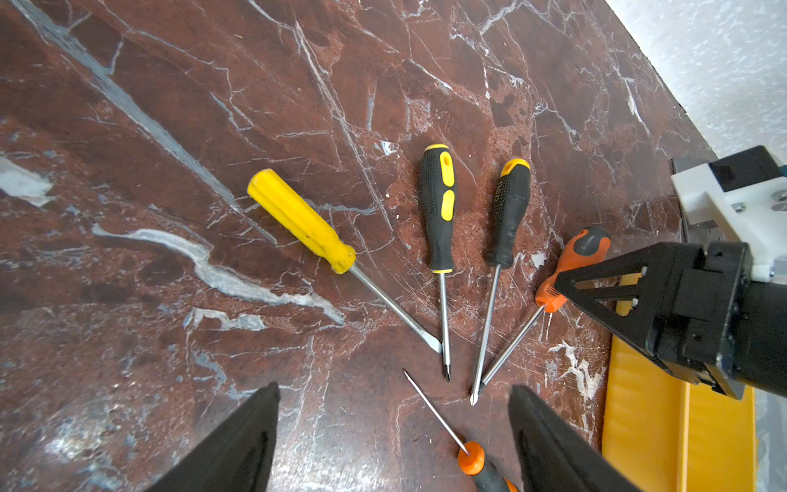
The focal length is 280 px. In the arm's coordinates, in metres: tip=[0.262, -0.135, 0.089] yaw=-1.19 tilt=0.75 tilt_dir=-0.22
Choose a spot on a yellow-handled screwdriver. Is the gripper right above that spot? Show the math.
Yellow-handled screwdriver: at (435, 187)
Going straight down, the gripper lands at: (328, 350)
Offset right in the image ≈ 0.064 m
Offset up in the image ≈ 0.097 m
Image right, in the arm's axes = (cos(yaw), sin(yaw)) = (cos(-1.19), sin(-1.19)) = (0.372, -0.928)
Image up, in the arm's axes = (-sin(yaw), cos(yaw)) = (0.928, 0.372)
Move = offset right × image right + offset up × image up = 0.064 × (0.372, -0.928) + 0.097 × (0.928, 0.372) = (0.114, -0.023) m
Goal = tip + move = (0.262, -0.135) + (0.114, -0.023) = (0.376, -0.158) m
Length of the move = √(0.114² + (-0.023)²) = 0.116 m
Lined up (within 0.02 m)? 0.116 ≥ 0.02, so no
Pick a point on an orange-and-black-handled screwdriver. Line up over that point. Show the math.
Orange-and-black-handled screwdriver: at (586, 250)
Going straight down, the gripper lands at: (328, 350)
Offset right in the image ≈ 0.227 m
Offset up in the image ≈ 0.065 m
Image right, in the arm's axes = (cos(yaw), sin(yaw)) = (cos(-1.19), sin(-1.19)) = (0.372, -0.928)
Image up, in the arm's axes = (-sin(yaw), cos(yaw)) = (0.928, 0.372)
Move = offset right × image right + offset up × image up = 0.227 × (0.372, -0.928) + 0.065 × (0.928, 0.372) = (0.145, -0.186) m
Goal = tip + move = (0.262, -0.135) + (0.145, -0.186) = (0.407, -0.321) m
Length of the move = √(0.145² + (-0.186)²) = 0.236 m
Lined up to begin with (within 0.02 m)? 0.236 ≥ 0.02, so no
